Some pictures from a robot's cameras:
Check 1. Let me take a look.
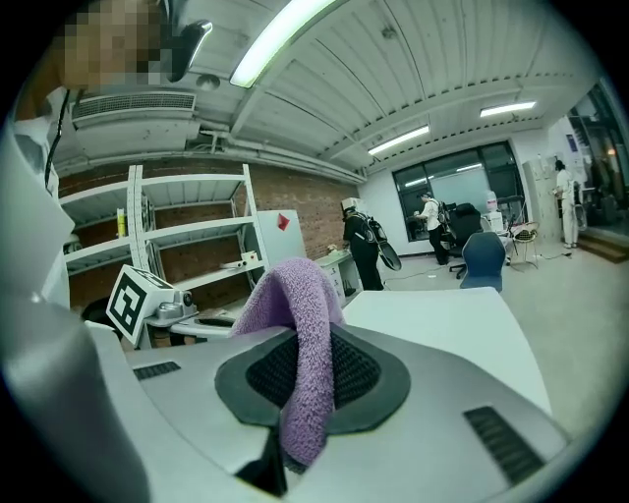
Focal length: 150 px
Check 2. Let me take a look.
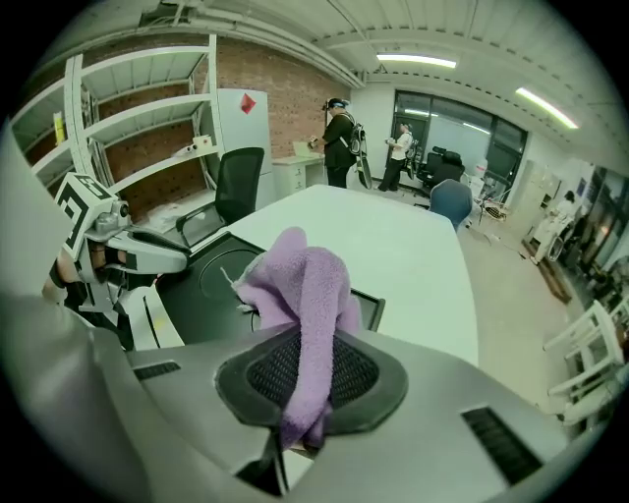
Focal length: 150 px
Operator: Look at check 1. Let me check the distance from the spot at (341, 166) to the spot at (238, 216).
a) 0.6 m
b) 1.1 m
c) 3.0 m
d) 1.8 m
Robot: c
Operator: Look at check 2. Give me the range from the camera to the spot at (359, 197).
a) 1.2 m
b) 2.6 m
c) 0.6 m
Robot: c
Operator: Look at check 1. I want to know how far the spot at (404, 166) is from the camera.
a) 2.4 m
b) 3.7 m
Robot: b
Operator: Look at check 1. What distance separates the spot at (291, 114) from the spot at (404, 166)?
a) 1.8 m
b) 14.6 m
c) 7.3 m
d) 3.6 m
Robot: d
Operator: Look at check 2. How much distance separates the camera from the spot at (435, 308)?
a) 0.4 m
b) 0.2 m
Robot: b
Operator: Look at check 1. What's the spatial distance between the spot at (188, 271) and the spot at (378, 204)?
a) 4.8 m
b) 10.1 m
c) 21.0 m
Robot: a
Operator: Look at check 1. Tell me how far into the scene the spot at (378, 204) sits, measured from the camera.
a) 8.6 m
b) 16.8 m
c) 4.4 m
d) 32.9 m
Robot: c
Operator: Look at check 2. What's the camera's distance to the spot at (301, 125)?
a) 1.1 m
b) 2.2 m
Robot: b
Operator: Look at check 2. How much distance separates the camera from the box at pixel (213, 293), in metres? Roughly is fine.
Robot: 0.2 m
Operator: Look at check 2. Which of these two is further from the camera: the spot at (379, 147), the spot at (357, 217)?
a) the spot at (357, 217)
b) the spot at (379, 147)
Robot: b
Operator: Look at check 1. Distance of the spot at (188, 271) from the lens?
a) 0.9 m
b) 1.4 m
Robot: b
